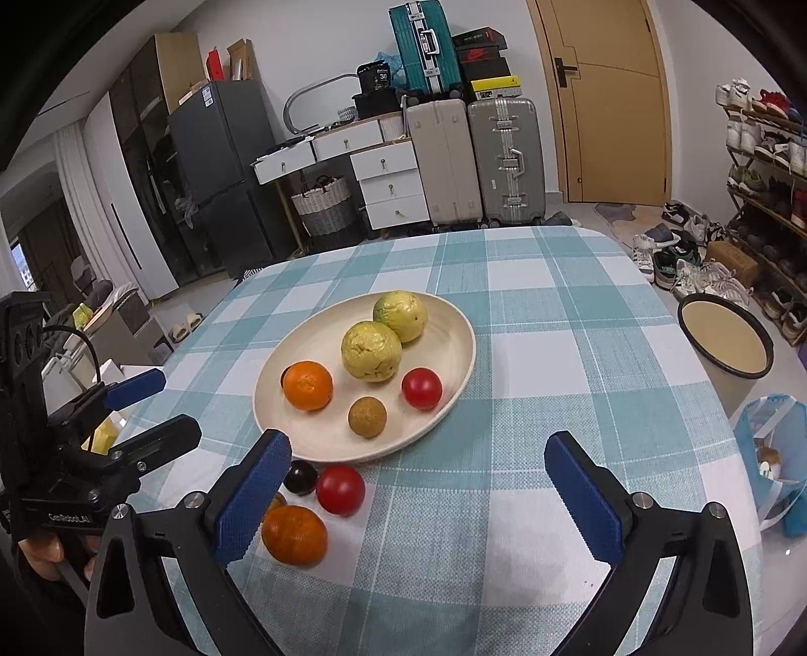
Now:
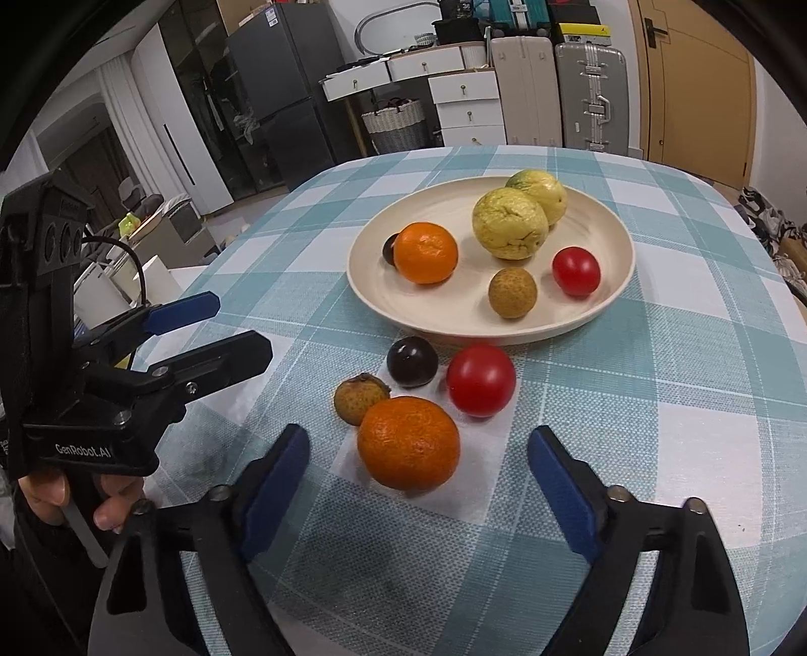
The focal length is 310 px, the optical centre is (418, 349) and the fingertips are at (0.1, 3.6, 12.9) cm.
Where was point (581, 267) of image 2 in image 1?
[422, 387]
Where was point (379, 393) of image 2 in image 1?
[275, 502]
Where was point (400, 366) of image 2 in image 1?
[290, 481]
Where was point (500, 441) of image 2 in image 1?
[360, 530]
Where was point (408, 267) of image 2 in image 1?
[294, 401]
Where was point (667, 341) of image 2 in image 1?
[509, 433]
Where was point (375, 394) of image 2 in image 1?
[272, 503]
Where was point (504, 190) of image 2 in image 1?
[360, 326]
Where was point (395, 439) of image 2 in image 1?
[279, 535]
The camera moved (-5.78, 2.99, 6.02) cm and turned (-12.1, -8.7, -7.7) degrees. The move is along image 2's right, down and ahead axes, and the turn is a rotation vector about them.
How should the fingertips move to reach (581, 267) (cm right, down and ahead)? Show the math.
In image 1: (422, 387)
Lens distortion: too large to triangulate
Depth by eye ~ 15.0 cm
Right of the camera ~ 9.1 cm
Down from the camera ~ -4.5 cm
Offset = (right, down, depth) - fingertips = (9.1, -4.5, 15.0) - (0.1, 3.6, 12.9) = (9.0, -8.1, 2.1) cm
Would the fingertips close on that exact spot? no
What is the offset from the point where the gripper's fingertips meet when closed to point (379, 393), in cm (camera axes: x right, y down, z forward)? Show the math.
In image 1: (275, 502)
Lens distortion: too large to triangulate
Depth by eye ~ 13.9 cm
Right of the camera = (x - centre x) * depth / focal length = (379 - 418) * 13.9 / 310 = -1.7 cm
Down from the camera = (y - centre y) * depth / focal length = (393 - 349) * 13.9 / 310 = 2.0 cm
Offset = (right, down, depth) - fingertips = (-1.7, 2.0, 13.9) - (0.1, 3.6, 12.9) = (-1.8, -1.6, 1.0) cm
Would the fingertips close on that exact spot? maybe
